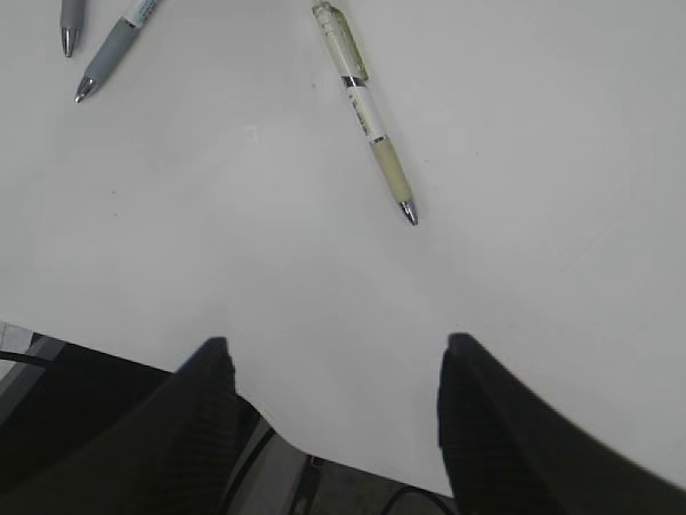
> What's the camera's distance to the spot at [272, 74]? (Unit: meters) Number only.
0.33
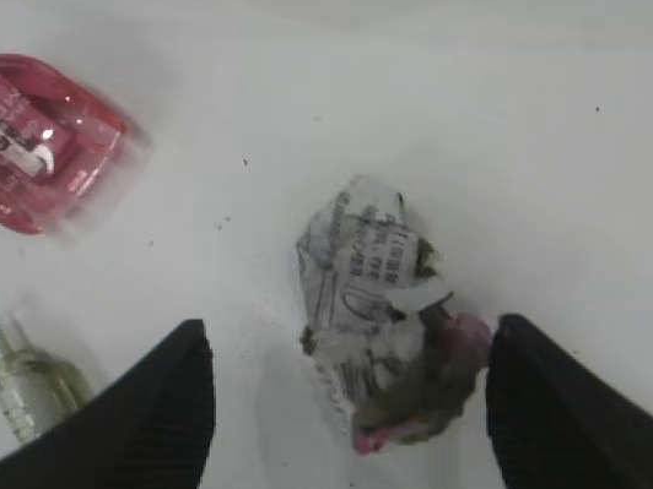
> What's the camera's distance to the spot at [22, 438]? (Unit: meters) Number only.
0.14
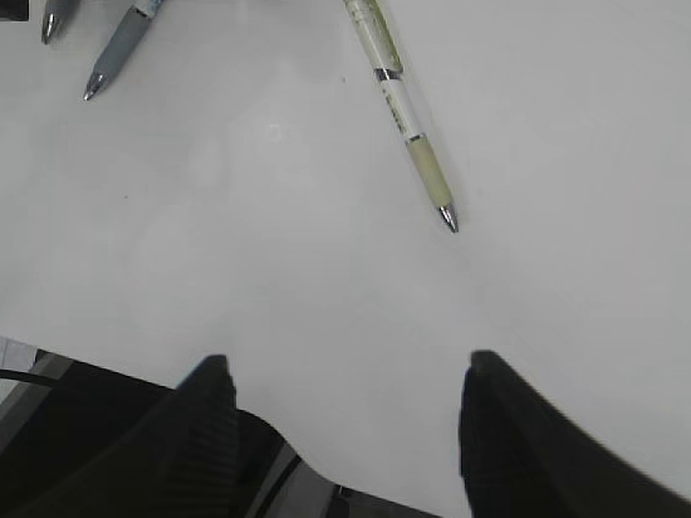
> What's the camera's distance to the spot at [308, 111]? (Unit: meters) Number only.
0.33
